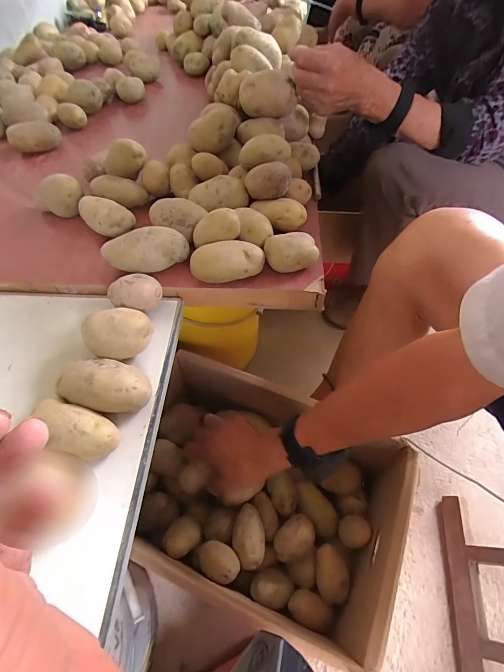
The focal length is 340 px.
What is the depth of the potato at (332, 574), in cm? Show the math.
Endpoints: (329, 543), (332, 605)
Real size ~ 9.2 cm
Size in the image = sqrt((332 - 329)**2 + (605 - 543)**2) = 62 px
Distance from the camera = focal length * real size / size in the image = 340 * 9.2 / 62 = 50.5 cm
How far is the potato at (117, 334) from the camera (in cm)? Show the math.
Endpoints: (81, 331), (153, 331)
Real size ~ 8.1 cm
Size in the image = 153 - 81 = 72 px
Distance from the camera = focal length * real size / size in the image = 340 * 8.1 / 72 = 38.2 cm
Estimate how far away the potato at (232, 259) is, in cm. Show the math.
Endpoints: (189, 268), (264, 255)
Real size ~ 9.7 cm
Size in the image = sqrt((264 - 189)**2 + (268 - 255)**2) = 76 px
Distance from the camera = focal length * real size / size in the image = 340 * 9.7 / 76 = 43.4 cm
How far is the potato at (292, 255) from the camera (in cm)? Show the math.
Endpoints: (264, 252), (320, 252)
Real size ~ 7.2 cm
Size in the image = 320 - 264 = 56 px
Distance from the camera = focal length * real size / size in the image = 340 * 7.2 / 56 = 43.7 cm
